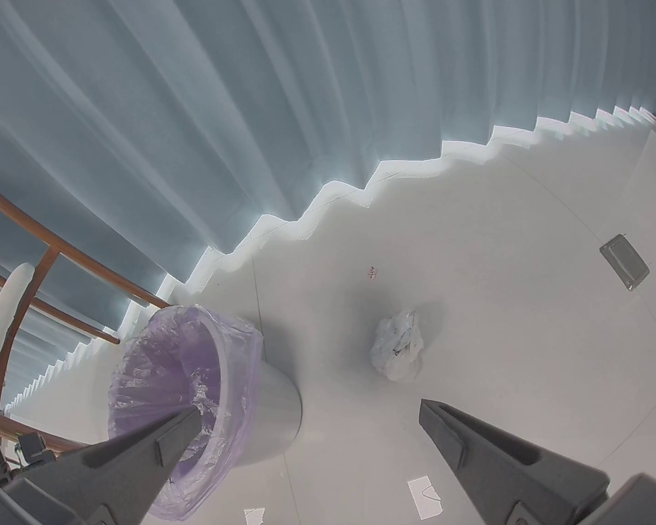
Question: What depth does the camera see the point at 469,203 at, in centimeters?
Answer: 54.3 cm

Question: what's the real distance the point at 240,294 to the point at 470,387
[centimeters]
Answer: 54.9 cm

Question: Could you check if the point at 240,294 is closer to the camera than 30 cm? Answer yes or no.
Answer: no

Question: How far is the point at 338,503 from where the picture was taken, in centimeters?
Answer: 25.8 cm

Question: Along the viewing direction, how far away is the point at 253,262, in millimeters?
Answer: 649 mm

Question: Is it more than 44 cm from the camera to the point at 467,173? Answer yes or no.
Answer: yes

